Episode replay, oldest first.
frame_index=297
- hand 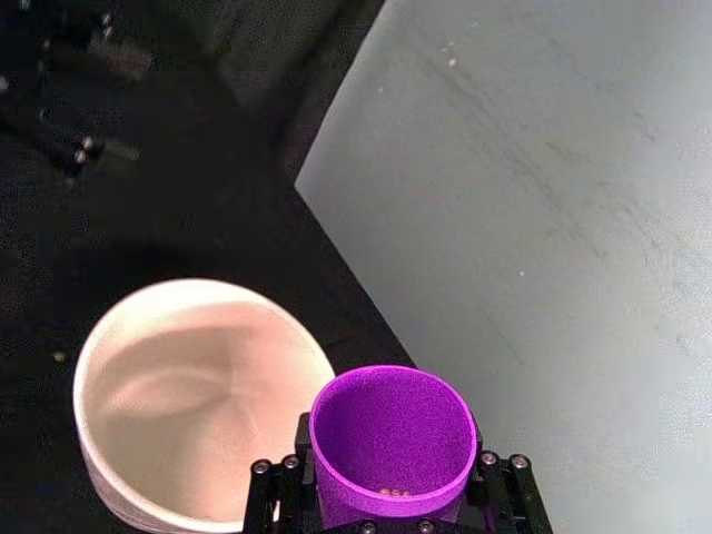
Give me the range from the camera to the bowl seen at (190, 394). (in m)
0.272 metres
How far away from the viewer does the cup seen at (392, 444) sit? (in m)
0.167 metres
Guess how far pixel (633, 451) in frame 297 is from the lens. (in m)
0.582 metres
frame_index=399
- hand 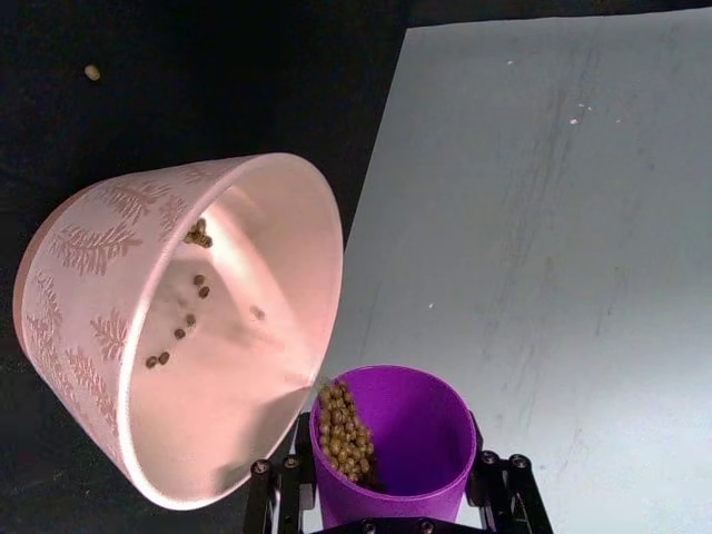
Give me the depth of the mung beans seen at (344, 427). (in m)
0.155 metres
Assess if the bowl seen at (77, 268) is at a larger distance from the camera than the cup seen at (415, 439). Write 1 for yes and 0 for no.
0
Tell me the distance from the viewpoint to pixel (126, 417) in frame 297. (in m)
0.242 metres
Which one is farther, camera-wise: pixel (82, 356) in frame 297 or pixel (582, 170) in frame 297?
Pixel (582, 170) in frame 297
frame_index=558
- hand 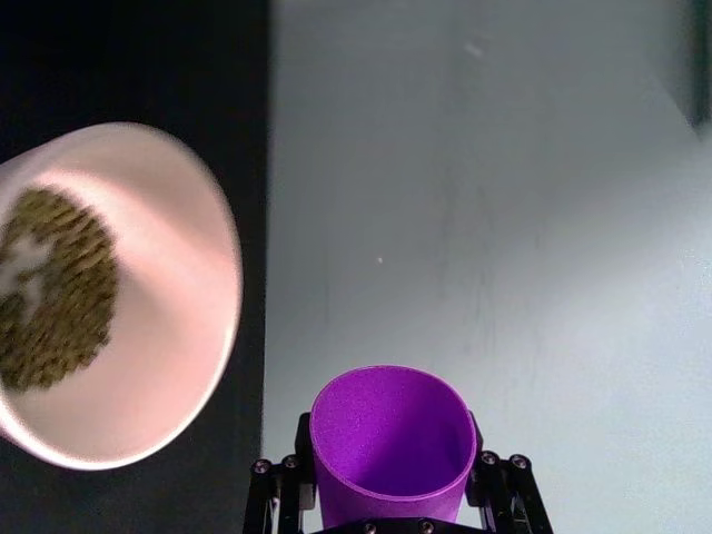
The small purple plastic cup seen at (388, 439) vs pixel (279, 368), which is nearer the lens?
The small purple plastic cup seen at (388, 439)
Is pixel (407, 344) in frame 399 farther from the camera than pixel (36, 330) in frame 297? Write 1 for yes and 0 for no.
1
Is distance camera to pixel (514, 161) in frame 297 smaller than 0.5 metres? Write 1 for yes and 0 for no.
0
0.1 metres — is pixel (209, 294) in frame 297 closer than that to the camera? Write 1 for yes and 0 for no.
0
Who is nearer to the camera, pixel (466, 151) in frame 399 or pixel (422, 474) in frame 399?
Pixel (422, 474) in frame 399
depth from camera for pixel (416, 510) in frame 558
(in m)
0.120 metres
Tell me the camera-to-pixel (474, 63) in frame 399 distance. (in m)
0.721 metres
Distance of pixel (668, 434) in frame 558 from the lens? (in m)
0.590 metres
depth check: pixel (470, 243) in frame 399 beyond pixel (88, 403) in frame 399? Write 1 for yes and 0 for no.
1
